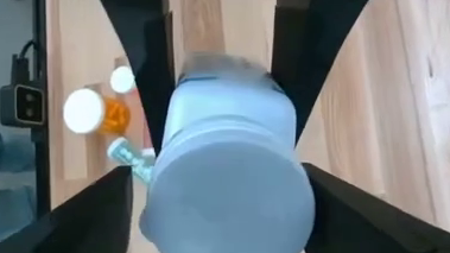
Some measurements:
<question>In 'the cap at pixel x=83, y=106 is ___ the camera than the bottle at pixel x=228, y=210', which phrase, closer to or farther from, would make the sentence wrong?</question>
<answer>closer to</answer>
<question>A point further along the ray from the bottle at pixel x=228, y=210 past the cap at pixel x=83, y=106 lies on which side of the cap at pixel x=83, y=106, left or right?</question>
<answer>left</answer>
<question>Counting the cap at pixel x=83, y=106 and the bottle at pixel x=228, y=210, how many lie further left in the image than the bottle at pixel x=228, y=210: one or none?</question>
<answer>one</answer>
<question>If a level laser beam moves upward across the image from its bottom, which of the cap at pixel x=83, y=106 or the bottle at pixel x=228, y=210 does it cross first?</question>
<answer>the bottle</answer>
